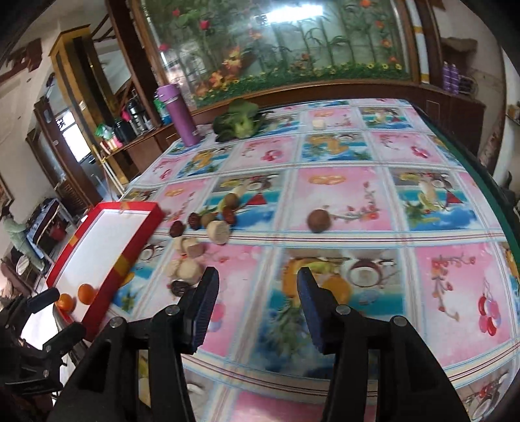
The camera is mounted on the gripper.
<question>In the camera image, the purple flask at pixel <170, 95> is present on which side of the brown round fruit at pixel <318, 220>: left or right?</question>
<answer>left</answer>
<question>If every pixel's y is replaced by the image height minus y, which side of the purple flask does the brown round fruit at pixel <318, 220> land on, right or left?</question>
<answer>right</answer>
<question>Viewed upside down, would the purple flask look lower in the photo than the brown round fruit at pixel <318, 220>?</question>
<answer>yes</answer>
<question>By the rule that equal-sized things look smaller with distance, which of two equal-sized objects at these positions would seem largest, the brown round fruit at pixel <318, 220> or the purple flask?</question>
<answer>the brown round fruit</answer>
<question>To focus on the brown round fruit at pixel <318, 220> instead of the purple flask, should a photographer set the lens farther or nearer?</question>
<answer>nearer</answer>
